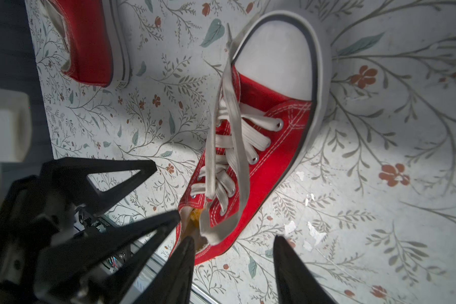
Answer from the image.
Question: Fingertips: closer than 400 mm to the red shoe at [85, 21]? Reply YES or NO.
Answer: YES

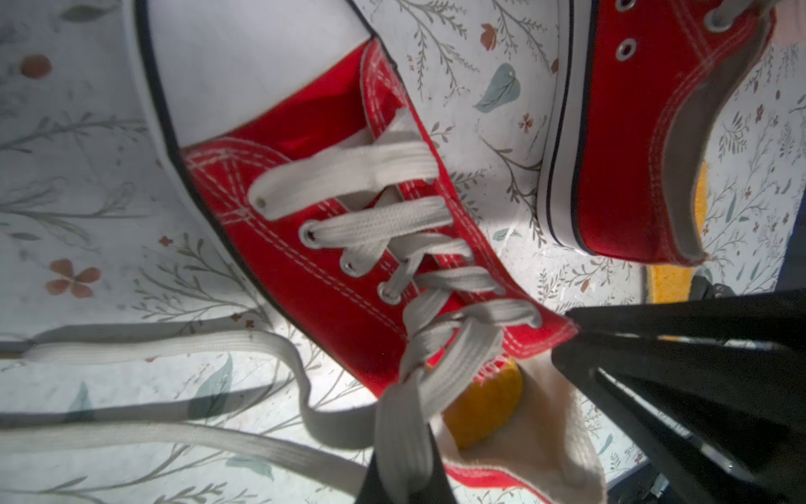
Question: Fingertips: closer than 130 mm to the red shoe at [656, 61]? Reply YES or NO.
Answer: NO

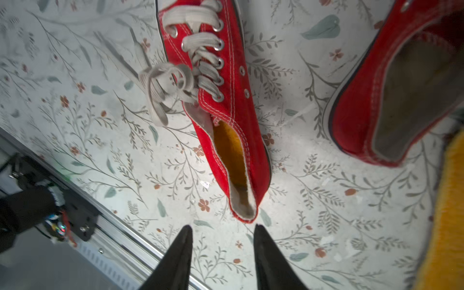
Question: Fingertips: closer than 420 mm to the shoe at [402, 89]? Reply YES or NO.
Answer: YES

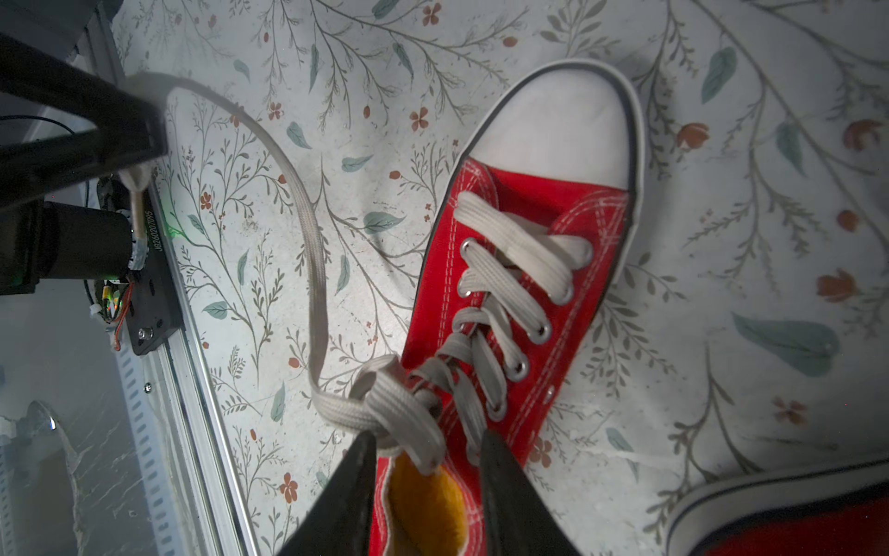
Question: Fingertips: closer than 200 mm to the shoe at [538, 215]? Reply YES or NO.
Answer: YES

